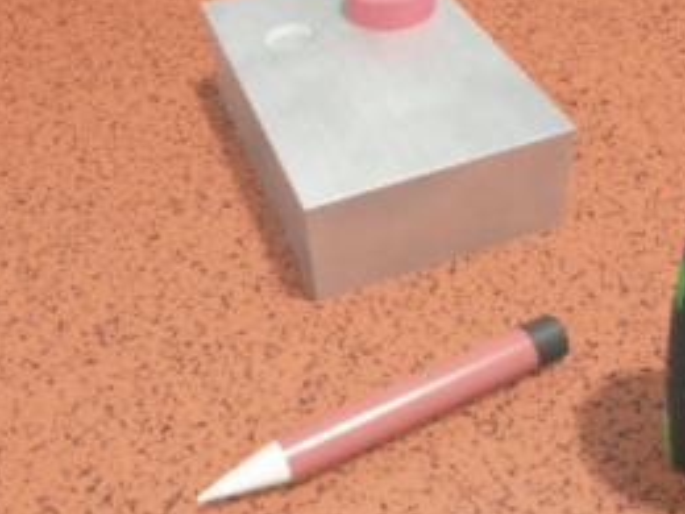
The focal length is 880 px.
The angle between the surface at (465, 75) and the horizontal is 0°.
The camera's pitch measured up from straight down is 45°.
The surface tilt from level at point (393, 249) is 90°.
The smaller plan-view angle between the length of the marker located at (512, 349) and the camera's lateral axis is 27°.
